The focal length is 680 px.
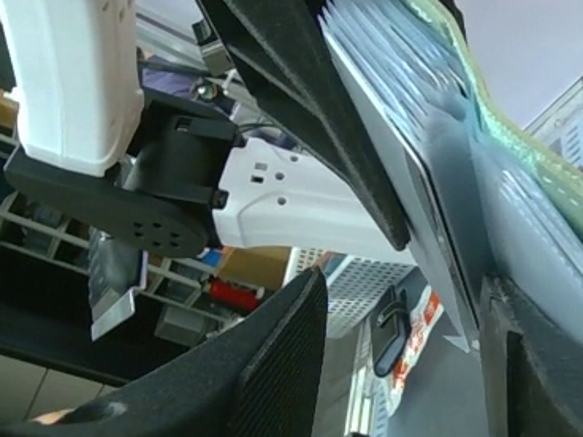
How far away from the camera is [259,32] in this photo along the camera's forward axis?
163mm

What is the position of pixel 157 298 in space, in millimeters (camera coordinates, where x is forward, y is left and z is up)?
(5146, 909, -561)

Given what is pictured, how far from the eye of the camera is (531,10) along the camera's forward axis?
0.654 m

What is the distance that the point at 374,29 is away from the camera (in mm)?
144

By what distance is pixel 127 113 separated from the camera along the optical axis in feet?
1.383

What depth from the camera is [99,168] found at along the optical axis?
1.442ft

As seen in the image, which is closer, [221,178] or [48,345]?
[221,178]

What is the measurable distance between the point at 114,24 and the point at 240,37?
178mm

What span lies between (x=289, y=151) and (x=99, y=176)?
0.118m

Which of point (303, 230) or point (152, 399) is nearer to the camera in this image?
point (152, 399)

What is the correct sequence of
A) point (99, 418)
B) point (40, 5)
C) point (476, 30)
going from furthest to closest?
point (476, 30), point (40, 5), point (99, 418)

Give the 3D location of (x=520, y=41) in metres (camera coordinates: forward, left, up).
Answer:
(0.688, -0.242, 0.188)

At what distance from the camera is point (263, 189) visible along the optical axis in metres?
0.458

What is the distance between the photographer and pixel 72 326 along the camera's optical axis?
14.421 ft

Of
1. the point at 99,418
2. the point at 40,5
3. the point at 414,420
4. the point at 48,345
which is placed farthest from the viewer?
the point at 48,345

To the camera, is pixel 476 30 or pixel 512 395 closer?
pixel 512 395

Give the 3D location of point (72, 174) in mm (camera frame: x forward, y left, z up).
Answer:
(447, 129, 27)

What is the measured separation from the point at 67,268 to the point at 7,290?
0.354m

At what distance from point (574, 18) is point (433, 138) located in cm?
62.3

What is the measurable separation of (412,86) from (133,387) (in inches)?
2.74

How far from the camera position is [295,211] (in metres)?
0.450

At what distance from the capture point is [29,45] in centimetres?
36.3

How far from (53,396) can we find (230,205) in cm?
410.7
